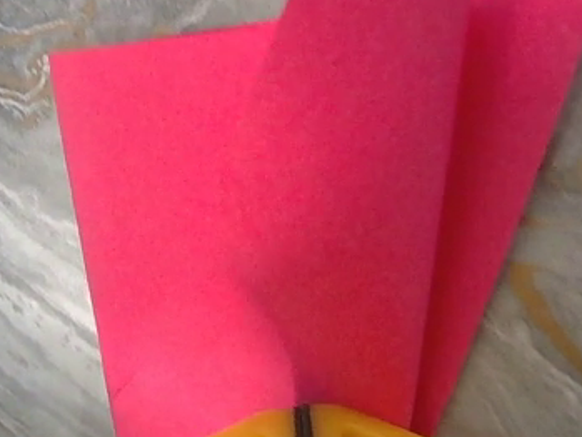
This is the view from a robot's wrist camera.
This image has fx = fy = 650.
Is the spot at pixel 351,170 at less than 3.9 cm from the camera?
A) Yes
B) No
B
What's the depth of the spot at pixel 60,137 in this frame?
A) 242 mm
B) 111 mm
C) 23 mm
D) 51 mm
B
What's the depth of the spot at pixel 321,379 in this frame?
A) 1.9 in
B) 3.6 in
B
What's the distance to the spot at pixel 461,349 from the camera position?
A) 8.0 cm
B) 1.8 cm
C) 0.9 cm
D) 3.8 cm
A
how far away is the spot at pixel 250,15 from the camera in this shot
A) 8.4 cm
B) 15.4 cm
A
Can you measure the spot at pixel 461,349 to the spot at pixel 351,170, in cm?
2.6 cm
